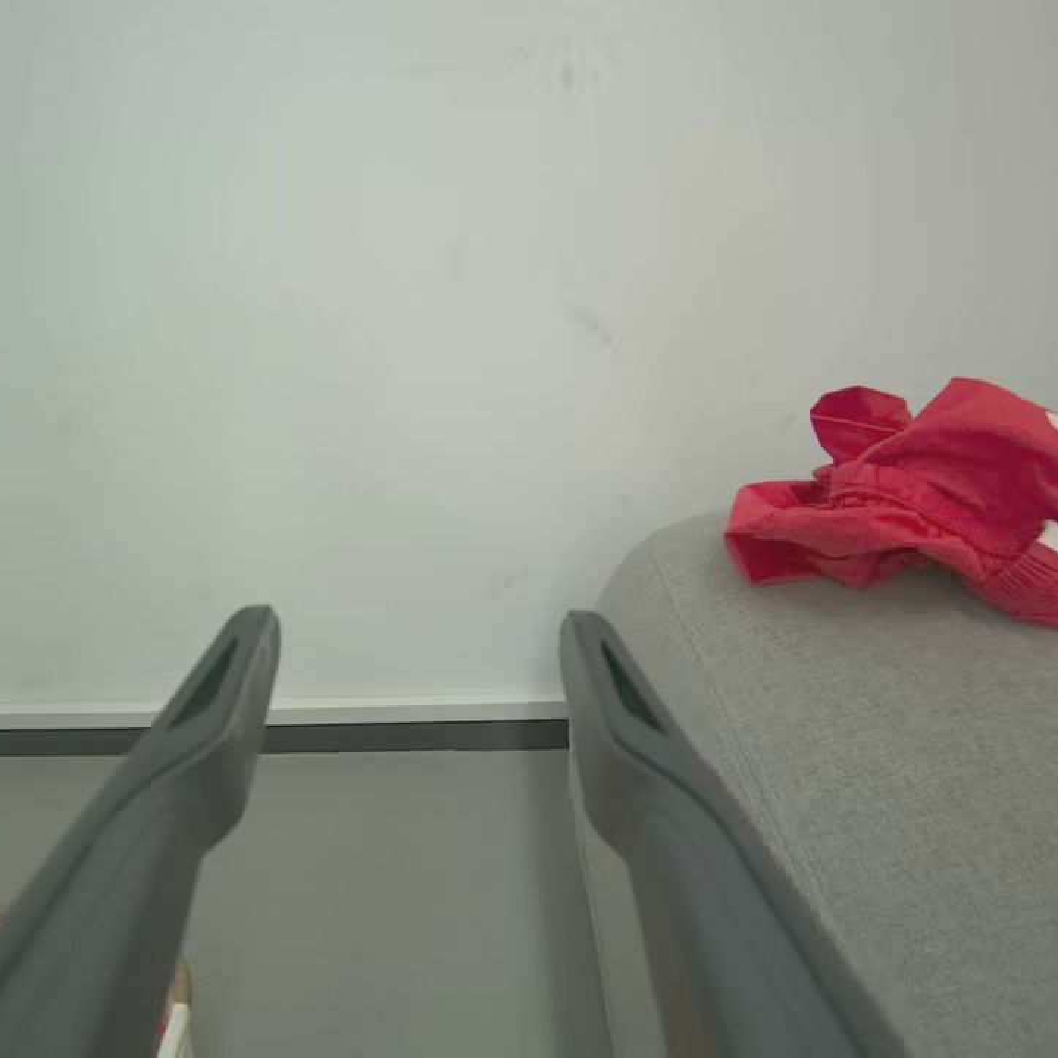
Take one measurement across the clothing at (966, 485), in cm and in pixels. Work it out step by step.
Actual size ≈ 8.3 cm
Endpoints: (955, 570), (981, 383)
Size in pixels = √((981 - 955)² + (570 - 383)²) = 189 px
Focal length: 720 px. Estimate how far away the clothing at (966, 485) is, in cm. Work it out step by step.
Distance = focal length · actual size / size in pixels = 720 · 8.3 / 189 = 31.6 cm
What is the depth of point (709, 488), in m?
0.606
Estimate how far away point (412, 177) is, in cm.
49.7
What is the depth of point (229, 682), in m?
0.090
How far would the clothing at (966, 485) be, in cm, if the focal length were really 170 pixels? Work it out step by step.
Distance = focal length · actual size / size in pixels = 170 · 8.3 / 189 = 7.5 cm
